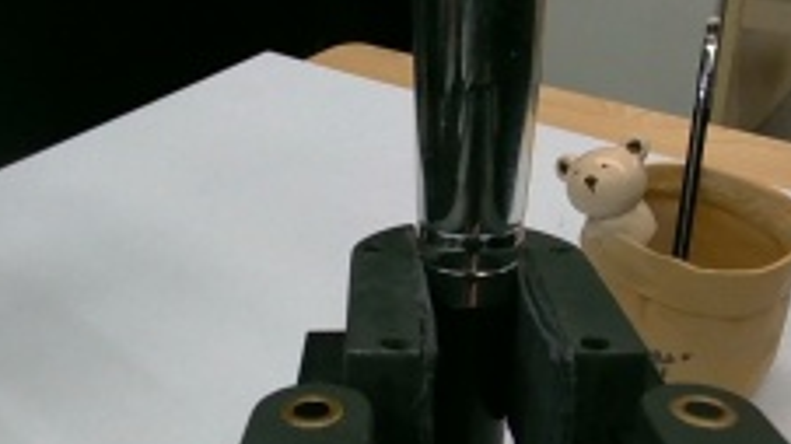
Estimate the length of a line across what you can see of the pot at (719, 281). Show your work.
Actual span ≈ 7.4 cm
Opposite edges: (581, 234), (789, 307)
Span in the image = sqrt((789 - 581)^2 + (307 - 234)^2) = 220 px
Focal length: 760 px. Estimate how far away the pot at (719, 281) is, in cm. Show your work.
Distance from the camera = focal length * actual span / span in the image = 760 * 7.4 / 220 = 25.6 cm
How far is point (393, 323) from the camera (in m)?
0.08
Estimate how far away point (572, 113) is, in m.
0.56
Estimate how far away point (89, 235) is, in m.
0.44
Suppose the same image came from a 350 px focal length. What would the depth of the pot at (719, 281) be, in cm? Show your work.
Distance from the camera = focal length * actual span / span in the image = 350 * 7.4 / 220 = 11.8 cm
